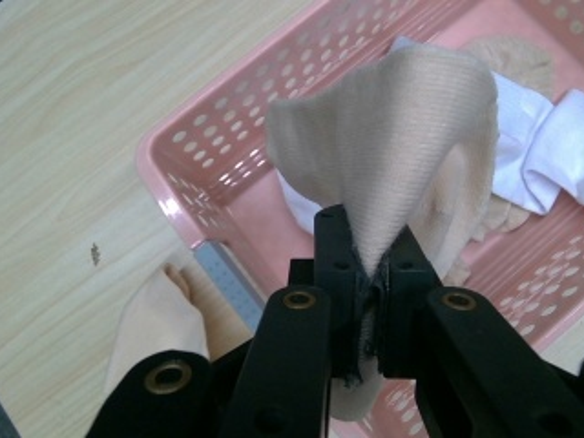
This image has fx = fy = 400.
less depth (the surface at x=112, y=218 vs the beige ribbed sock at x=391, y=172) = The beige ribbed sock at x=391, y=172.
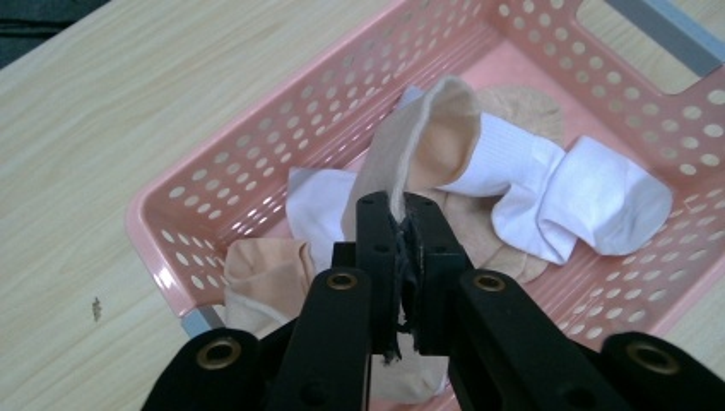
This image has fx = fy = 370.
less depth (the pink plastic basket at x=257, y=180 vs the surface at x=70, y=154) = The pink plastic basket at x=257, y=180.
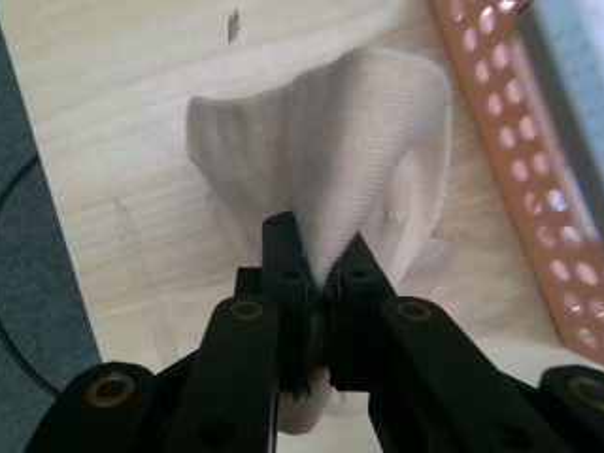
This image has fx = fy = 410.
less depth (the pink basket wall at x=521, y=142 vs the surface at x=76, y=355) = The pink basket wall at x=521, y=142.
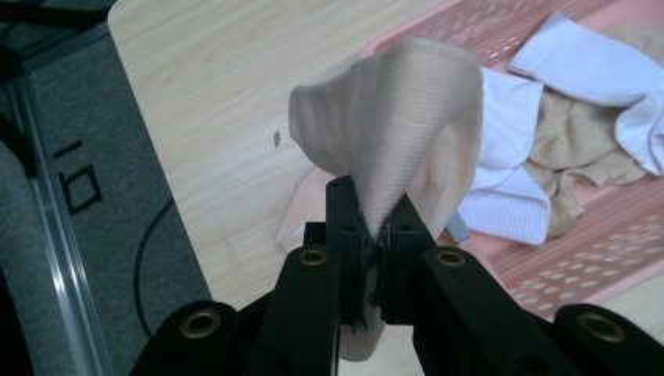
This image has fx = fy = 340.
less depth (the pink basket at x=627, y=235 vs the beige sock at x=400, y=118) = The beige sock.
